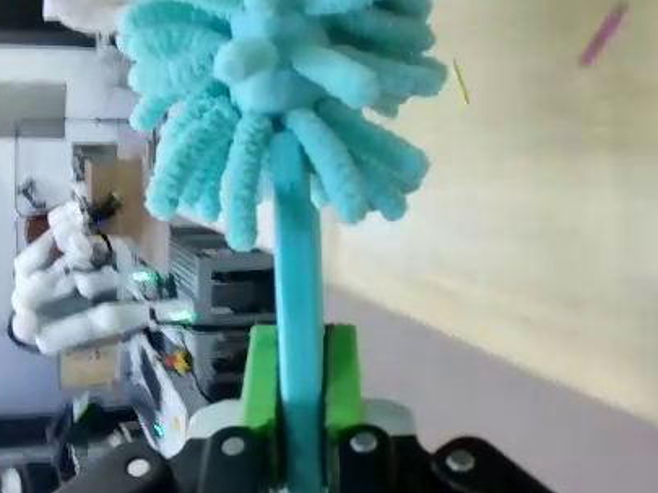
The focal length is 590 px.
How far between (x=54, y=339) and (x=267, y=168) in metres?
2.67

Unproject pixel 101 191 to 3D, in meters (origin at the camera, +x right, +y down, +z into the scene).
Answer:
(-0.971, -0.229, 2.370)

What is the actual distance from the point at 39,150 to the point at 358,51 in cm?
603.4

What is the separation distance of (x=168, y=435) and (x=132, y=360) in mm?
751

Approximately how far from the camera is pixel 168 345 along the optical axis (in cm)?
254.1

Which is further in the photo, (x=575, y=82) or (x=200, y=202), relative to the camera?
(x=575, y=82)

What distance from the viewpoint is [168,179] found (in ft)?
0.36

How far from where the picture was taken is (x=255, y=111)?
104 millimetres

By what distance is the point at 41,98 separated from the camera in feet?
17.14

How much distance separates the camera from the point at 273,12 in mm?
98

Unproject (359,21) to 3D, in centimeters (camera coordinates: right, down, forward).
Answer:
(0.6, -4.2, 10.5)

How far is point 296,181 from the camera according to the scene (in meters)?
0.11

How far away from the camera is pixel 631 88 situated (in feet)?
0.61

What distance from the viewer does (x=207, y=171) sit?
11.2cm

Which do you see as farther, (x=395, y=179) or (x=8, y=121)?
(x=8, y=121)

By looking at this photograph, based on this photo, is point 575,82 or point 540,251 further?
point 540,251

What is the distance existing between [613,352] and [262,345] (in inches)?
5.61

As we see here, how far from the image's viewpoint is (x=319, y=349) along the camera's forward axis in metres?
0.12

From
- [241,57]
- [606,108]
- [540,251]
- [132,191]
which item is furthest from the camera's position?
[132,191]

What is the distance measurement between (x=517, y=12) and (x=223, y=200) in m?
0.18

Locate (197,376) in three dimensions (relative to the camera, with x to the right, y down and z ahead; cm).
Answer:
(-53.4, 53.8, 232.7)

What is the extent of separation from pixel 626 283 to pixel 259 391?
0.481 ft

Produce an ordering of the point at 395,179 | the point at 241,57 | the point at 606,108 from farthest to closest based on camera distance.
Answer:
the point at 606,108
the point at 395,179
the point at 241,57
